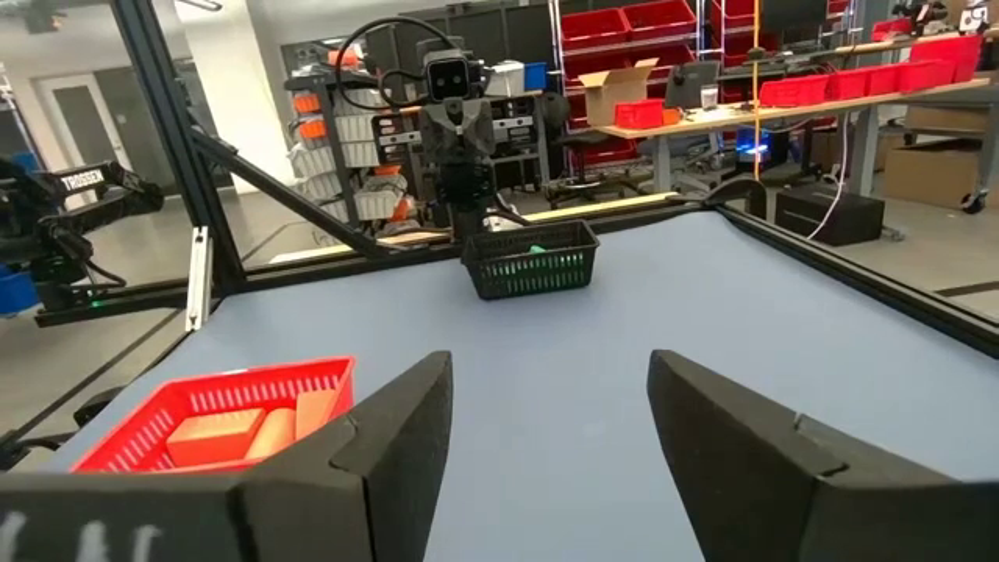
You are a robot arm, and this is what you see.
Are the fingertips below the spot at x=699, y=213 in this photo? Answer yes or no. Yes.
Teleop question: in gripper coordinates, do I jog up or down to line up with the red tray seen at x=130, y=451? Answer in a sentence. In the end effector's frame, pointing straight at the red tray seen at x=130, y=451 requires the gripper to move down.
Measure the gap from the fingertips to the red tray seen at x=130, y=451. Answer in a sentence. Measured at the fingertips, my distance to the red tray seen at x=130, y=451 is 340 millimeters.
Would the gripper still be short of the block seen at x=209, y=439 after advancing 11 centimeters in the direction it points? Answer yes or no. yes
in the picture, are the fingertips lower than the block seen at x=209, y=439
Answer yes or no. No.
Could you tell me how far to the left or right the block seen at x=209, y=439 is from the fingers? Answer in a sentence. The side offset from the fingertips to the block seen at x=209, y=439 works out to 207 millimeters left.
